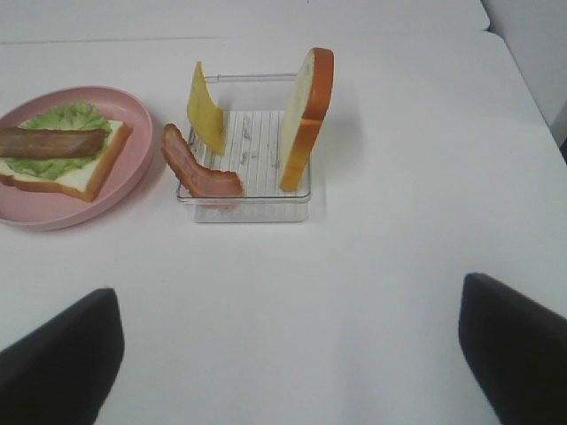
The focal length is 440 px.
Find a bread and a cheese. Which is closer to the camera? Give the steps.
Bread: pixel (307, 105), depth ≈ 39.6 cm
Cheese: pixel (205, 117), depth ≈ 51.9 cm
Depths: 39.6 < 51.9
Closer: bread
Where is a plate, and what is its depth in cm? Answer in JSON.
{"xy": [32, 210], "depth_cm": 48.2}
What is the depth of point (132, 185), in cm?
48.0
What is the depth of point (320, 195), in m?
0.482
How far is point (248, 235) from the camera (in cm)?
45.5
